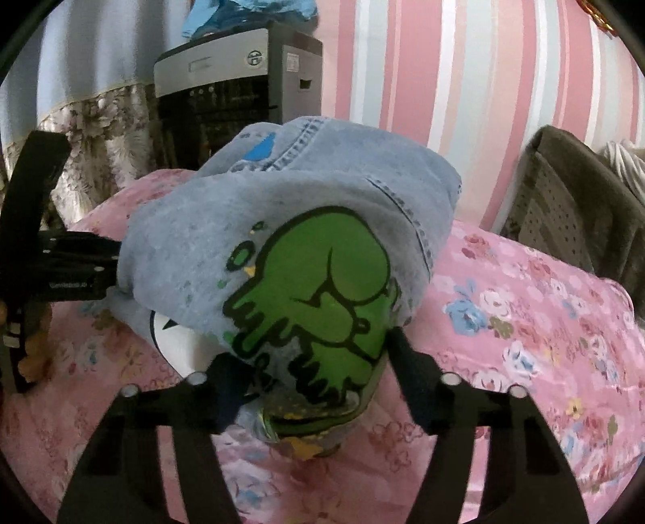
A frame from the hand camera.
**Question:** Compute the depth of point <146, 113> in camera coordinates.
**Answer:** It's roughly 49.5 cm from the lens.

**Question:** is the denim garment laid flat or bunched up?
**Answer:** It's bunched up into a bundle.

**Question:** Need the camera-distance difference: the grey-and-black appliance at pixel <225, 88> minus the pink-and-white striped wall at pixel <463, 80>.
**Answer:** -6.4 cm.

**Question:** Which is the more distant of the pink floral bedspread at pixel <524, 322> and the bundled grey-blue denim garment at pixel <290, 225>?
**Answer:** The pink floral bedspread is the farther one.

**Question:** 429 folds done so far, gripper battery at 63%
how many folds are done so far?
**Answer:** 429 folds

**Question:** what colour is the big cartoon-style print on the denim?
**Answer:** The print is mainly green with black outlines.

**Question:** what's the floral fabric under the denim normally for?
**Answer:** Covering a bed

